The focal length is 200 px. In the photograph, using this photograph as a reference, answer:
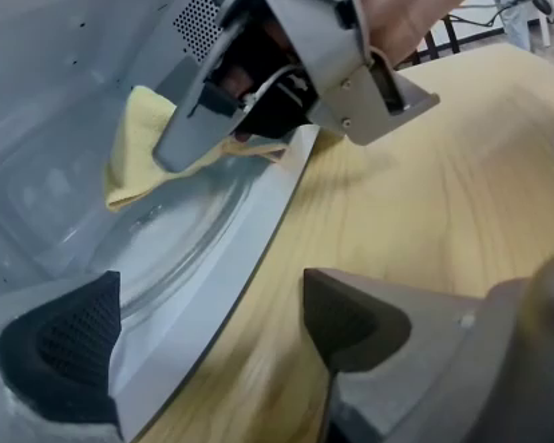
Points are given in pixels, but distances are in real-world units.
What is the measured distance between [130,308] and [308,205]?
5.65 inches

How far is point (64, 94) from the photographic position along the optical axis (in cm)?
12.7

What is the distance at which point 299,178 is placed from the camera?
19.6 centimetres

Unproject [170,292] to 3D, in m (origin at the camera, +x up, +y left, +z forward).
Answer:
(-0.038, 0.051, 0.092)

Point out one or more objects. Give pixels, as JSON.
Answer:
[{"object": "round clear glass turntable plate", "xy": [177, 246]}]

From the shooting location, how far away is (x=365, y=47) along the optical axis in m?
0.07

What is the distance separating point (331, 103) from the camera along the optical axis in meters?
0.11

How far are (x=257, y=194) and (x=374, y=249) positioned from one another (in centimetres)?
8.1

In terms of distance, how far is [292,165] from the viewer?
16.8cm

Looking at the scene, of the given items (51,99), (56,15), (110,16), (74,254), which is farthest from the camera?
(74,254)

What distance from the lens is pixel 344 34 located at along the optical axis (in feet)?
0.23

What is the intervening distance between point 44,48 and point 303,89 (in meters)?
0.23

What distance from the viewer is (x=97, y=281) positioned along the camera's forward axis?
1.77 inches

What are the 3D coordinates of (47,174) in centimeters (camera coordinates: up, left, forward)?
(4.9, 31.4, 16.1)

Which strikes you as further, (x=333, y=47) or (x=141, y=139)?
(x=141, y=139)

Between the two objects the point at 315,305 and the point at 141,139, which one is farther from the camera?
the point at 141,139

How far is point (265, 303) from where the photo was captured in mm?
127

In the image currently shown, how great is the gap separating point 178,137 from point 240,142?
0.05 meters
